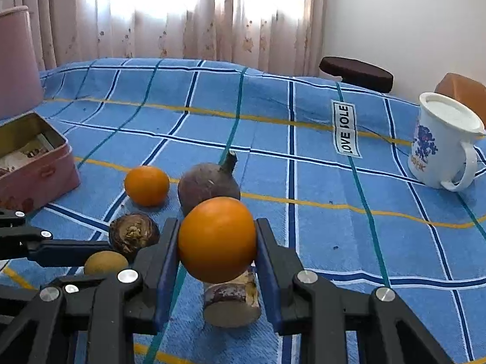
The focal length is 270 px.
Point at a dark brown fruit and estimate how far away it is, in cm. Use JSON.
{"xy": [203, 182], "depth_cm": 19.4}
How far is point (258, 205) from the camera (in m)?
0.23
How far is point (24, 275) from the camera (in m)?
0.15
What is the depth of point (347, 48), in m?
2.06
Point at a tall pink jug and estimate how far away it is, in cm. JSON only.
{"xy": [6, 61], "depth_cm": 36.4}
